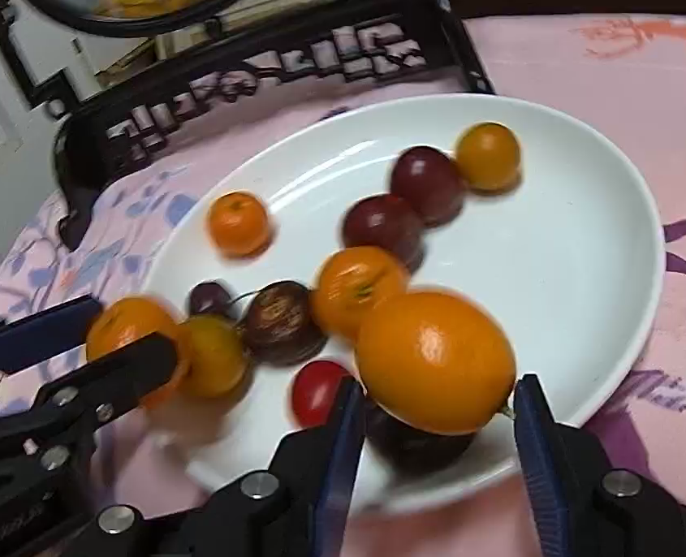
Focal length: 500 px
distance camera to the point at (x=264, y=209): 28.3 centimetres
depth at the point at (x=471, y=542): 15.2 centimetres
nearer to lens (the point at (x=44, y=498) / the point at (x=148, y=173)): the point at (x=44, y=498)
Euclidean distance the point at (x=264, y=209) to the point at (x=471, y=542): 20.5 centimetres
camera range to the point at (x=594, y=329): 17.6 centimetres
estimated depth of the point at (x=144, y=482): 21.6 centimetres
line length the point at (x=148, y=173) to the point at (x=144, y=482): 30.1 centimetres
